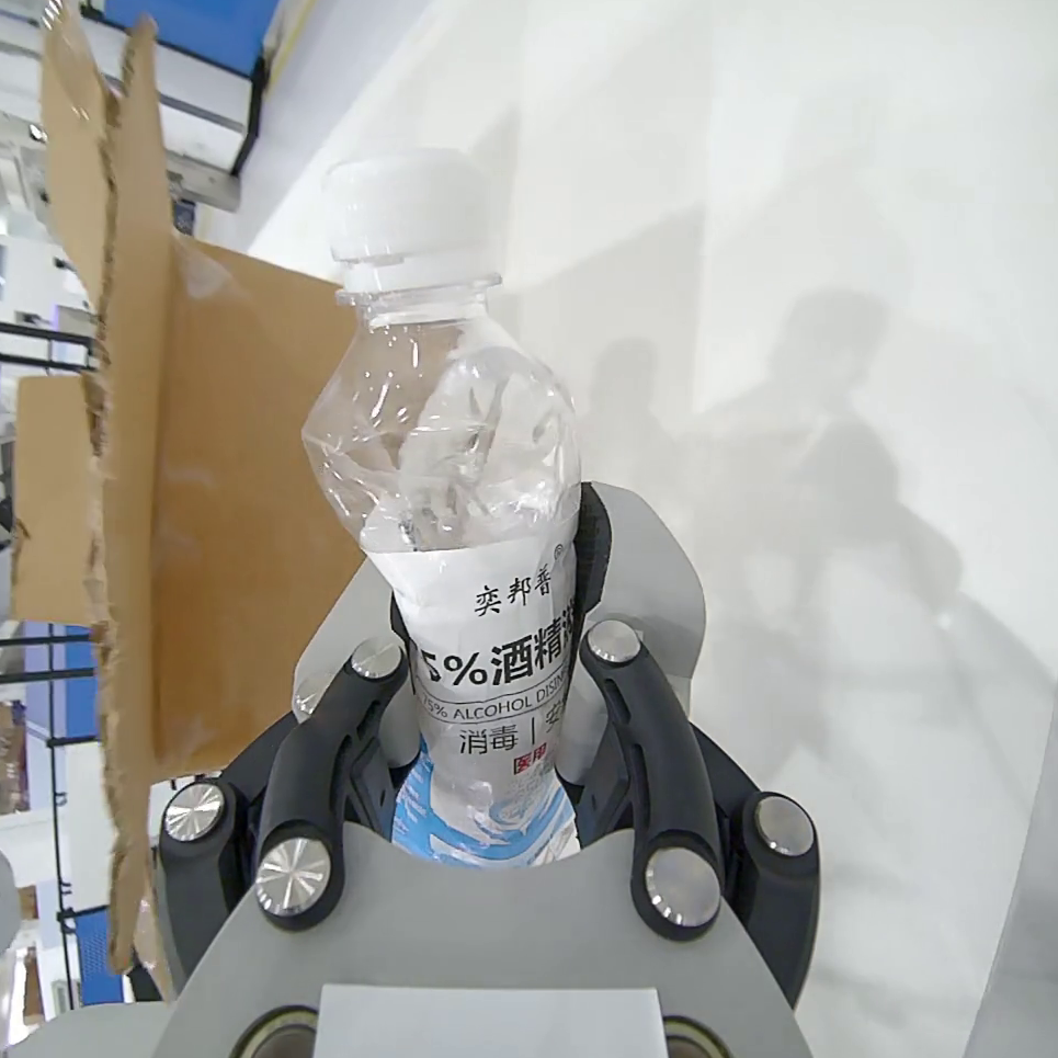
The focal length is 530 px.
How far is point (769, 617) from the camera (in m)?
0.165
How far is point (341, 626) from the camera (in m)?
0.098
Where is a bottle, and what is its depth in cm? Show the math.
Position in the image: (441, 438)
Opposite edges: (351, 533), (579, 481)
Size in pixels = √((579 − 351)² + (533 − 481)²) = 234 px
Physical size ≈ 3.9 cm
Depth = focal length × physical size ÷ size in pixels = 530 × 3.9 ÷ 234 = 8.8 cm
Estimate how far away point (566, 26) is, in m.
0.247
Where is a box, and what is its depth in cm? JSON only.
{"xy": [172, 518], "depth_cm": 22.1}
